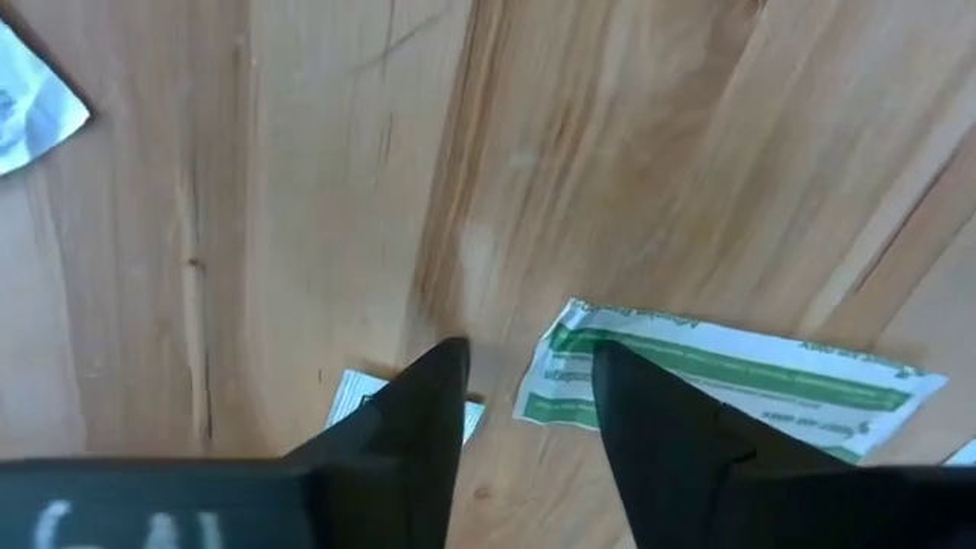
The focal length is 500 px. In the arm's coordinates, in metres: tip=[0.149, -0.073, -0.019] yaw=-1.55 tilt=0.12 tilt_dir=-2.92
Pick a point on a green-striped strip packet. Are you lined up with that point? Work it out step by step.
Green-striped strip packet: pixel (732, 383)
Where the gripper would land: (536, 365)
Offset right in the image ≈ 0.041 m
Offset up in the image ≈ 0.000 m
Image right, in the arm's axes = (cos(yaw), sin(yaw)) = (cos(-1.55), sin(-1.55)) = (0.021, -1.000)
Image up, in the arm's axes = (-sin(yaw), cos(yaw)) = (1.000, 0.021)
Move = offset right × image right + offset up × image up = 0.041 × (0.021, -1.000) + 0.000 × (1.000, 0.021) = (0.001, -0.041) m
Goal = tip + move = (0.149, -0.073) + (0.001, -0.041) = (0.150, -0.114) m
Length of the move = √(0.001² + (-0.041)²) = 0.041 m
Lined up (within 0.02 m)? 0.041 ≥ 0.02, so no
